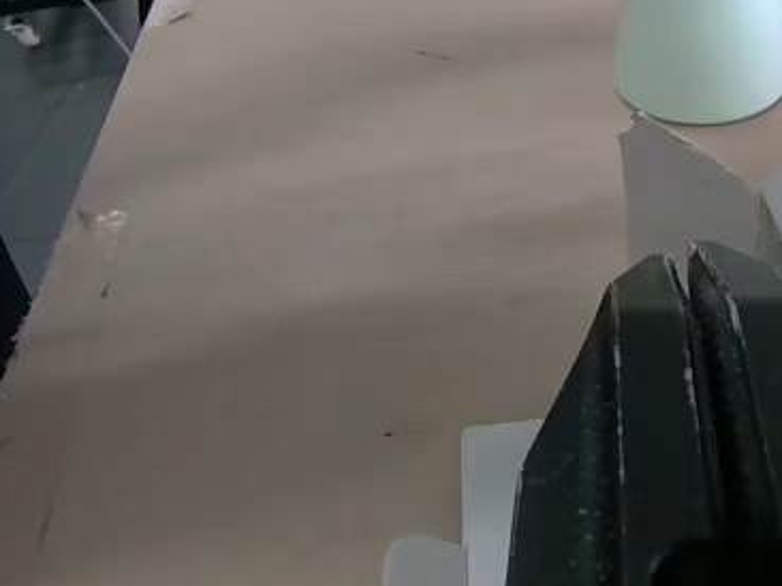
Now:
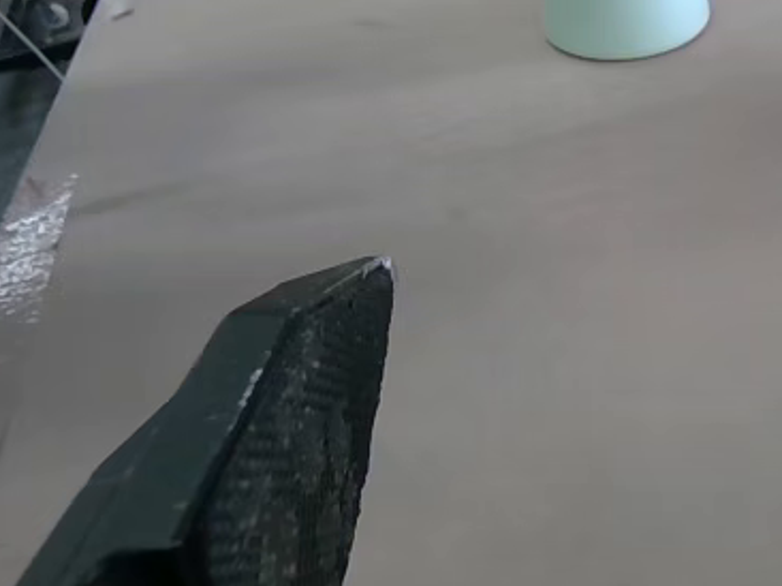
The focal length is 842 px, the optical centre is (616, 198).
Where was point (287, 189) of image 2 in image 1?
[342, 249]
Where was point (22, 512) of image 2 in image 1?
out of view
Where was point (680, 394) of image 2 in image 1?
hidden
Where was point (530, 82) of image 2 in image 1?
[599, 142]
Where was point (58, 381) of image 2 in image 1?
[102, 461]
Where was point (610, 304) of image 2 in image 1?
hidden
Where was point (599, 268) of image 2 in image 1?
hidden
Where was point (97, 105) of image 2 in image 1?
[149, 123]
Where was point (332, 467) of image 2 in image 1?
on the gripper
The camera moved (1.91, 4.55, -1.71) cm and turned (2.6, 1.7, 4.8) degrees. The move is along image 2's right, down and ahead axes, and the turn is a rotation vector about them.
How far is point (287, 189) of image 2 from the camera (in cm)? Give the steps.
Match in image 1: (342, 249)
Lens distortion: small
Corrected for the turn = (342, 249) rotated by (-2.6, -1.7, -4.8) degrees = (320, 312)
Shift in y = 312 - 189 = 123 px
Pixels from centre = 312 - 198 = 114 px
Depth = (focal length · move down - pixels from centre · move ahead) / shift = (842 · 4.55 - 114 · (-1.71)) / 123 = (3831.1 - (-194.94)) / 123 = 4026.04 / 123 = 32.7 cm
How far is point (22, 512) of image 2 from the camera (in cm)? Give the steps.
Match in image 1: out of view, so can't triangulate
Depth by eye ≈ 21.8 cm
